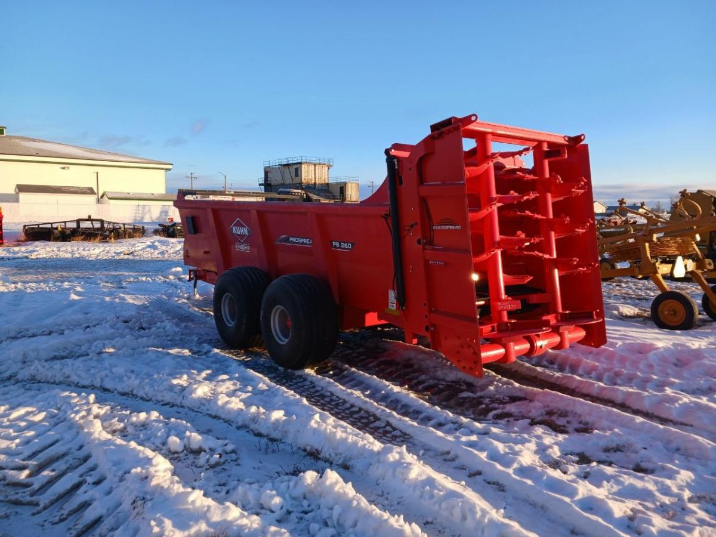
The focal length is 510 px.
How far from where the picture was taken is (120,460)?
3475 millimetres

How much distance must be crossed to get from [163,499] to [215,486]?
350 mm

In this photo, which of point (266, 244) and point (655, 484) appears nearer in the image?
point (655, 484)

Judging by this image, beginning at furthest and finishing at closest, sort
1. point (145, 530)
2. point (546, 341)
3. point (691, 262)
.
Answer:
point (691, 262) > point (546, 341) > point (145, 530)

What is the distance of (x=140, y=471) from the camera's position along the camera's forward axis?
3242 millimetres

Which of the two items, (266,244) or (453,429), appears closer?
(453,429)

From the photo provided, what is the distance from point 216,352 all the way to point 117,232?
23507mm

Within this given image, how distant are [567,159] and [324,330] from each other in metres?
3.14

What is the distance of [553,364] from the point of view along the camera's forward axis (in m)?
5.66

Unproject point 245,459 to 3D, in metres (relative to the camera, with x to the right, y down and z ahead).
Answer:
(-0.80, 1.35, 3.60)

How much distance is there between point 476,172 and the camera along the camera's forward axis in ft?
14.4

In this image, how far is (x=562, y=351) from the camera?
19.5ft

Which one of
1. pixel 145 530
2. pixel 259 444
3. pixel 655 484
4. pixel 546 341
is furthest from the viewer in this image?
pixel 546 341

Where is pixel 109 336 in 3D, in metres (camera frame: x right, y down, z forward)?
(-3.49, 0.95, 7.15)

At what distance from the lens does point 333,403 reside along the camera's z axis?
472 cm

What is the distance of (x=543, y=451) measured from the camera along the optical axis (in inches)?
144

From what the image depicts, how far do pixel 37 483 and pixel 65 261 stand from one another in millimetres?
16969

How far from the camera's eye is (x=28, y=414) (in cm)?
448

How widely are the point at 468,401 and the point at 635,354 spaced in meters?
2.27

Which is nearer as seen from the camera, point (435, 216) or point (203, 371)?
point (435, 216)

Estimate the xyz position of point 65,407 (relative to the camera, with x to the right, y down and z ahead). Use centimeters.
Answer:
(-261, 124, 455)

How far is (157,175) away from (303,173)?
92.3 feet

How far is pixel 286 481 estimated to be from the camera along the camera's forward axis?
321 centimetres
